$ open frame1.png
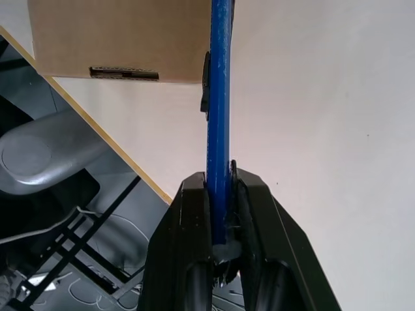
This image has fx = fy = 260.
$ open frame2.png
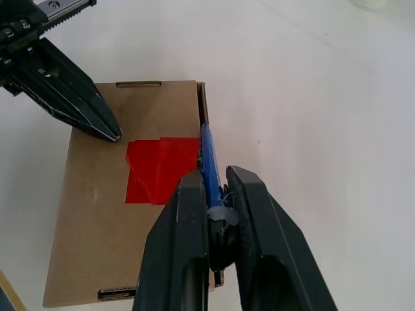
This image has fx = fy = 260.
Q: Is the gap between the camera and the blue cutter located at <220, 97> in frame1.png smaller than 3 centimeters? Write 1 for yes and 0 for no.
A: 0
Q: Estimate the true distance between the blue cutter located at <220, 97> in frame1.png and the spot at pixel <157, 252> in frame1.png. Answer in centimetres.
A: Around 5.0 centimeters.
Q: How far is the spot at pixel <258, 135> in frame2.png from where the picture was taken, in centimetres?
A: Around 24.7 centimeters.
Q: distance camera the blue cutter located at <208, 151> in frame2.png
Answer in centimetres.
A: Around 10.9 centimeters.
